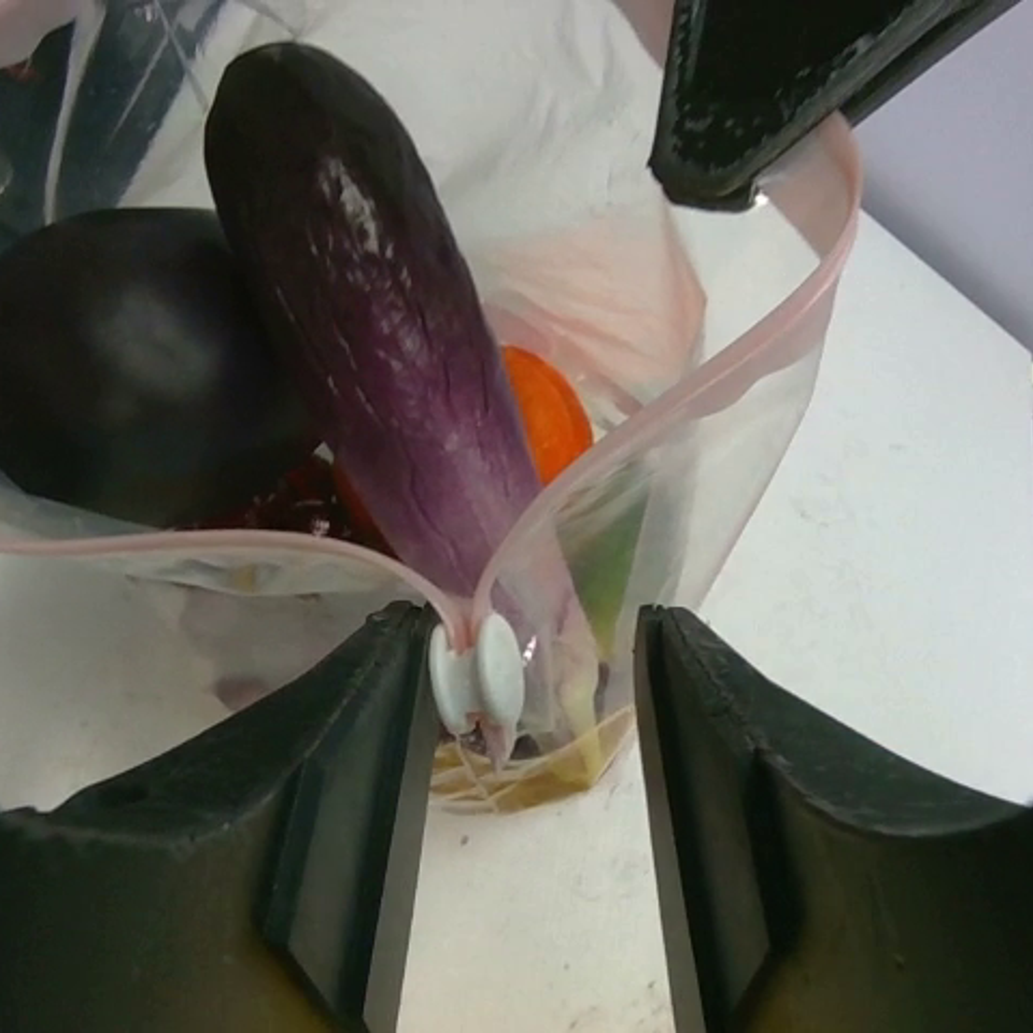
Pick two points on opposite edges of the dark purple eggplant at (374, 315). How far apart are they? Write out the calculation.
Real span: about 3.9 cm
Edges: (279, 355), (470, 276)
Span in pixels = sqrt((470 - 279)^2 + (355 - 276)^2) = 207 px
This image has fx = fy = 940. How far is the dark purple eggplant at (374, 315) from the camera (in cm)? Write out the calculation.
Distance from the camera = focal length * real span / span in pixels = 940 * 3.9 / 207 = 17.7 cm
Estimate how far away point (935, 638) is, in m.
0.65
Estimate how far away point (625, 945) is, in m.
0.43
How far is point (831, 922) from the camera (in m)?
0.06
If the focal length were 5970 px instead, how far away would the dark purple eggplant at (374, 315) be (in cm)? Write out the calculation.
Distance from the camera = focal length * real span / span in pixels = 5970 * 3.9 / 207 = 112.5 cm
